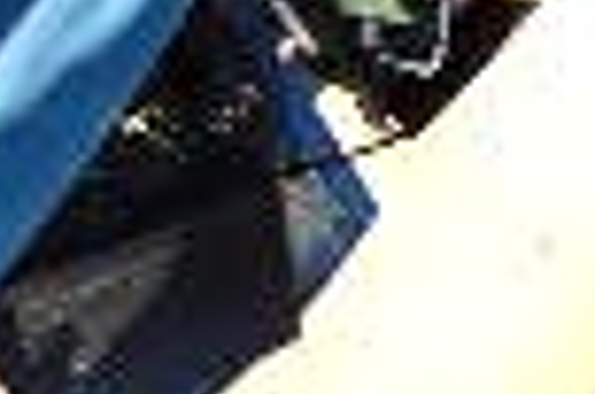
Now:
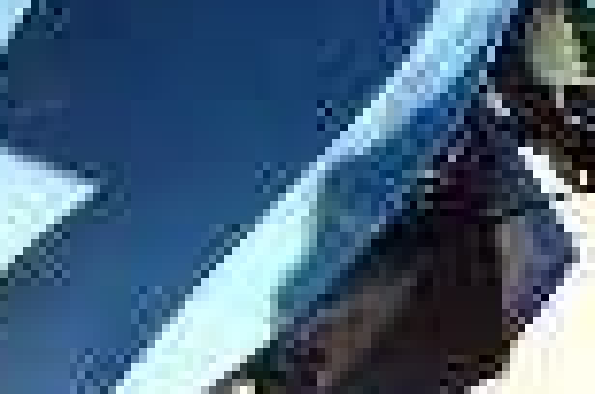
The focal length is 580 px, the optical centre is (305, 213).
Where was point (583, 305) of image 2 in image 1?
[396, 247]
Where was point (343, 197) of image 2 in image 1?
out of view
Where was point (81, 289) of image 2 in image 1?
out of view
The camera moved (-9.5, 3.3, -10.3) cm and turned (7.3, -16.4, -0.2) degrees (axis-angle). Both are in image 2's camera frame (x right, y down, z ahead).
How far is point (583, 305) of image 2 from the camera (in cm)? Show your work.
Same point in image 1: (396, 247)
Lens distortion: too large to triangulate
Depth ≈ 149.4 cm
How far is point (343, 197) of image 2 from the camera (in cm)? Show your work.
Same point in image 1: out of view, so can't triangulate
Depth ≈ 34.7 cm
